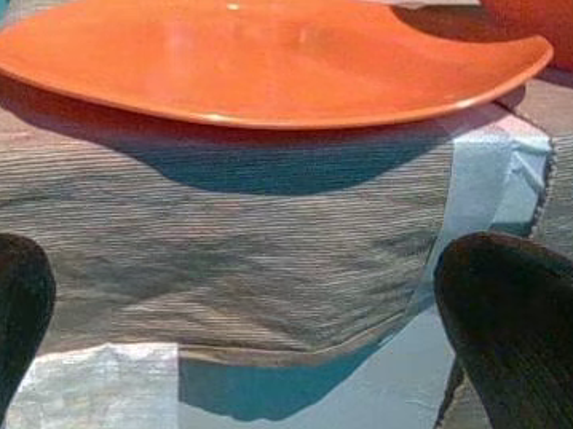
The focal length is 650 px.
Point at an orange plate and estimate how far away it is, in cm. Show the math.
Pixel: (367, 72)
Opposite edges: (14, 25), (512, 88)
Span in the image = √((512 - 14)² + (88 - 25)²) = 502 px
Real span ≈ 20.8 cm
Distance = focal length · real span / span in the image = 650 · 20.8 / 502 = 26.9 cm
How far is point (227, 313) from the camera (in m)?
0.252
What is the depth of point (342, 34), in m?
0.331
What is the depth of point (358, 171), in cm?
22.5
